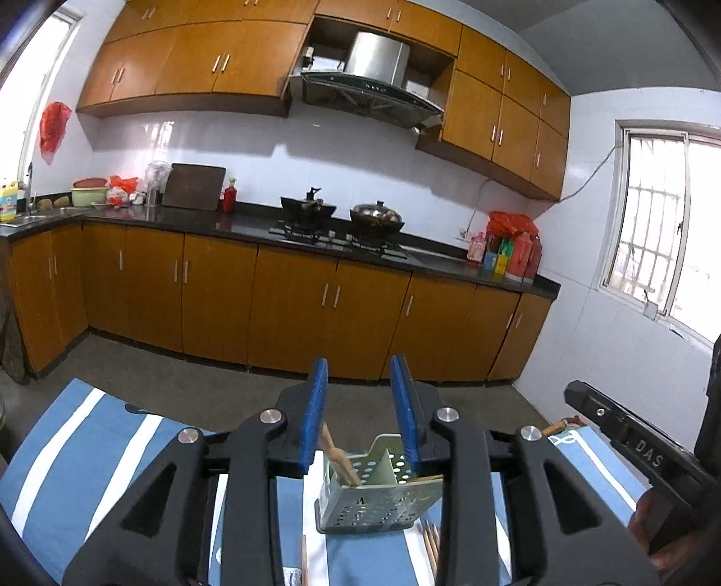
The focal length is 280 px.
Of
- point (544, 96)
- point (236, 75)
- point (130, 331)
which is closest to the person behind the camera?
point (236, 75)

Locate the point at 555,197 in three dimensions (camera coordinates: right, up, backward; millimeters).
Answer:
(1504, 732, -1662)

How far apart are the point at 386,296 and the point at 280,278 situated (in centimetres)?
53.8

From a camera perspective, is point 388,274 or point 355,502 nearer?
point 355,502

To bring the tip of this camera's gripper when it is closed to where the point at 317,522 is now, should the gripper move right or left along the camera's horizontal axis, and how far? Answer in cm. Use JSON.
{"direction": "left", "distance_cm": 5.4}

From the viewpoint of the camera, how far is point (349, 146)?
1.665 metres

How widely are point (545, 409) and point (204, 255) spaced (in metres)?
2.340

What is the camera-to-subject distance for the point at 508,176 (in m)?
1.666

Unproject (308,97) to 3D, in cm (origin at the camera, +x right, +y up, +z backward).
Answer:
(-31.2, 120.1, -138.3)

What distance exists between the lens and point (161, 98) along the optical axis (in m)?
1.035

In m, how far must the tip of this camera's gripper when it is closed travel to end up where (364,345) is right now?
1.403

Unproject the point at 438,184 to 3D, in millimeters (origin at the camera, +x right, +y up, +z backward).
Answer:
(571, 788, -1855)

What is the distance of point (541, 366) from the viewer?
1.690 metres

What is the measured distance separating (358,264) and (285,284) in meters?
0.365

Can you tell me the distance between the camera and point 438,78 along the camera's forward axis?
1.445m

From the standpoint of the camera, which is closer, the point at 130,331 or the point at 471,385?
the point at 130,331

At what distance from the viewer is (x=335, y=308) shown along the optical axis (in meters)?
1.401

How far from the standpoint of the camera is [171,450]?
5.1 cm

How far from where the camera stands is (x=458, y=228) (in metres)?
1.989

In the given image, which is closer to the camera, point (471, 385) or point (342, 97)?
point (342, 97)

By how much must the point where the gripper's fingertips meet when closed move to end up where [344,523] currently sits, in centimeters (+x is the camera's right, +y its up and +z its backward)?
(-1.8, -23.6, -11.4)

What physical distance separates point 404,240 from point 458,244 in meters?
0.453

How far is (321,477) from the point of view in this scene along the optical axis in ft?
1.102

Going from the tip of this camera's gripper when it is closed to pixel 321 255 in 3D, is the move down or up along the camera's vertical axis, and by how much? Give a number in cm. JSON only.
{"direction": "up", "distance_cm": 21.1}

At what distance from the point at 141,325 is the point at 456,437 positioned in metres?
1.718

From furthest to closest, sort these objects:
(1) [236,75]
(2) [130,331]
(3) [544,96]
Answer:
1. (3) [544,96]
2. (2) [130,331]
3. (1) [236,75]

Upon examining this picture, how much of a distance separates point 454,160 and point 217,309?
180.0 cm
